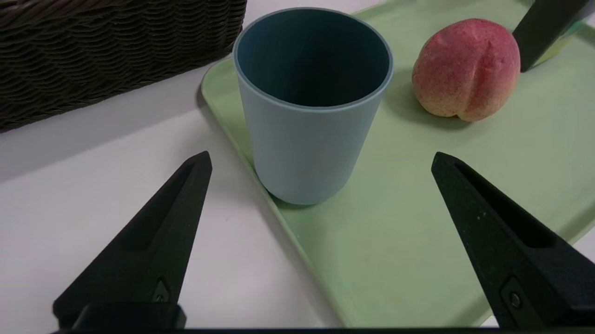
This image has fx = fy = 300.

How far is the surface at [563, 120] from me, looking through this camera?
25.6 cm.
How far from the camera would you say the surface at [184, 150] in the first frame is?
23.6 cm.
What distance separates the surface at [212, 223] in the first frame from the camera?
20.5 cm.
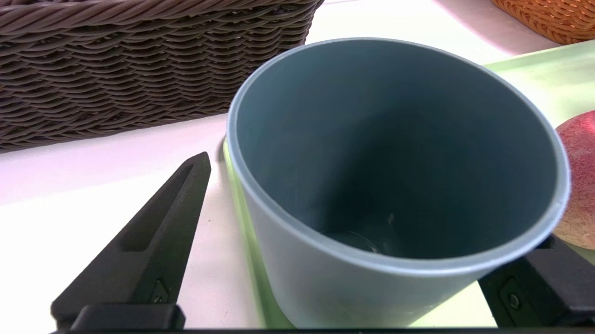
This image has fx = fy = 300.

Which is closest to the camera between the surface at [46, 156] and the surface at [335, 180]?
The surface at [335, 180].
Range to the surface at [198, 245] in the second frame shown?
16.5 cm.
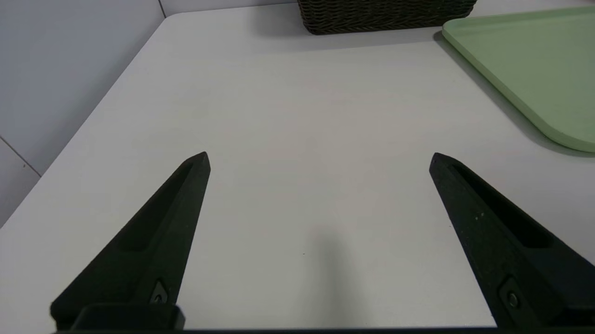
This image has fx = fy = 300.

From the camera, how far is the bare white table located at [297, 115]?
30.2 cm.
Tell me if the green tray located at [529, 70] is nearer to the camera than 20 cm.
No.
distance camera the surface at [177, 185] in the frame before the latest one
9.7 cm.
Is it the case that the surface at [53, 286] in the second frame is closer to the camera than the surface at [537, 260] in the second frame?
No.
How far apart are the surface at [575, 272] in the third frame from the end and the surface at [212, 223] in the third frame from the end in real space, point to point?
18.4 cm.
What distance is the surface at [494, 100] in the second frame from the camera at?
8.4 cm.
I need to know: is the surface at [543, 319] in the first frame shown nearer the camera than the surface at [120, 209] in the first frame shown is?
Yes.
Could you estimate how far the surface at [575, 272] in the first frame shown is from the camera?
6.8 cm.
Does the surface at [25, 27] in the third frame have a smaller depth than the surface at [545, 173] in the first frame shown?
No.
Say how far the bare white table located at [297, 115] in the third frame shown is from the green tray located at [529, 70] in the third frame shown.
26.1 cm.
